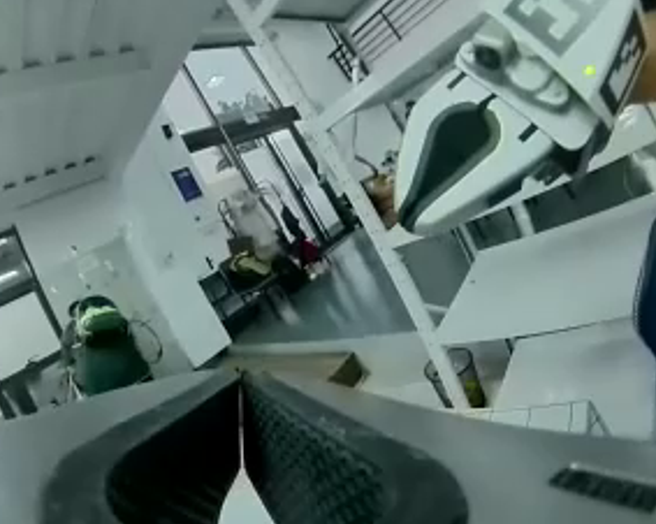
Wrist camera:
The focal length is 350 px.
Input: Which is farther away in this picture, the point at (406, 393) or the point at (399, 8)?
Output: point at (399, 8)
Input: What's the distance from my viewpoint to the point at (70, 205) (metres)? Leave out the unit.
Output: 3.13
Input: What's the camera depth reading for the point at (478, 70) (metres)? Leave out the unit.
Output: 0.21
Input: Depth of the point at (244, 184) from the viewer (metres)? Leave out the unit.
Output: 5.16
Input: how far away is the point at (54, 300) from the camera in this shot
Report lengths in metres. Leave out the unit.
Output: 2.94
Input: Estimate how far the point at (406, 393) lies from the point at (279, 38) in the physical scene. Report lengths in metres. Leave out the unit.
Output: 7.40
